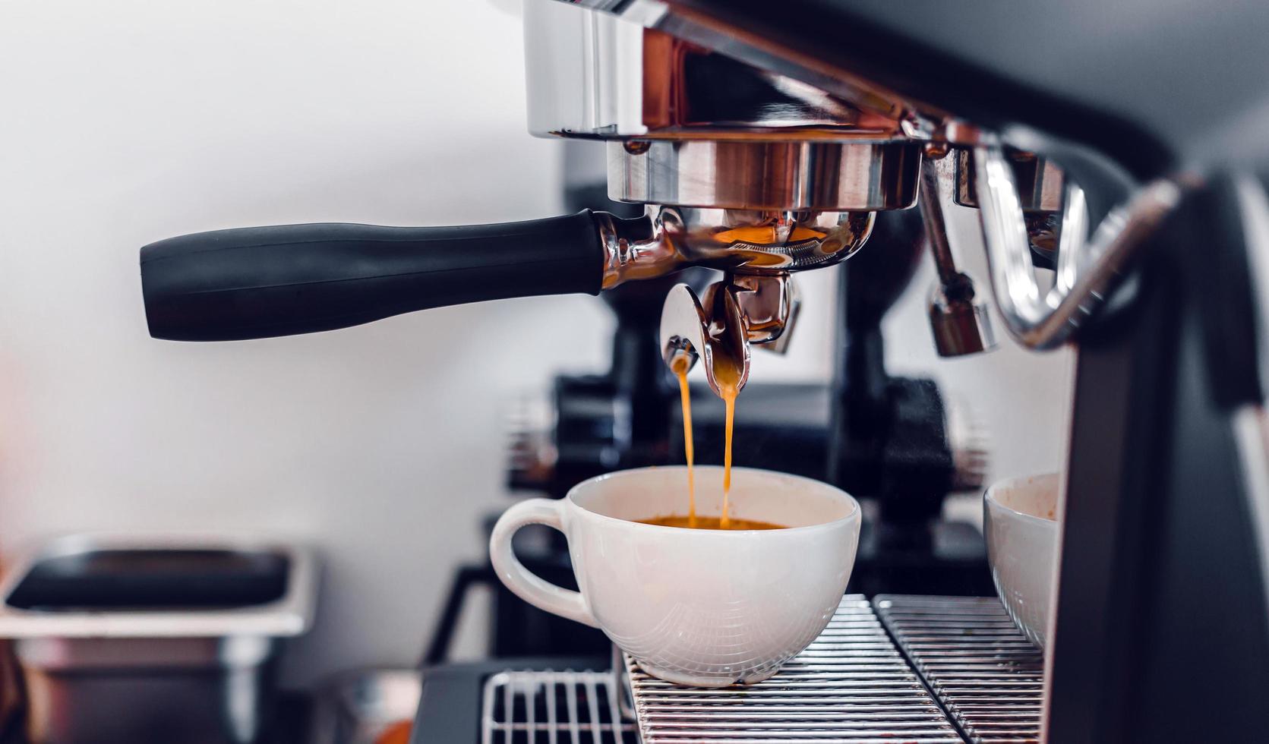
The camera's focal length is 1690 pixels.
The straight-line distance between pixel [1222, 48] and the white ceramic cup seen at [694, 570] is 20.1 centimetres.
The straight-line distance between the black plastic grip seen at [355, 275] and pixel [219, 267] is 3.4 centimetres.
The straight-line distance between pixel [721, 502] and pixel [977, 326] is 11.1 centimetres.
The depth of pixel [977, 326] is 48.5 centimetres.
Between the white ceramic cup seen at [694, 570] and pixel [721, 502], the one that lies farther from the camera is pixel [721, 502].
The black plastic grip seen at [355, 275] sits 43.7 centimetres from the camera.
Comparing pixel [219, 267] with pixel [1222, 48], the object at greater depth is pixel [219, 267].
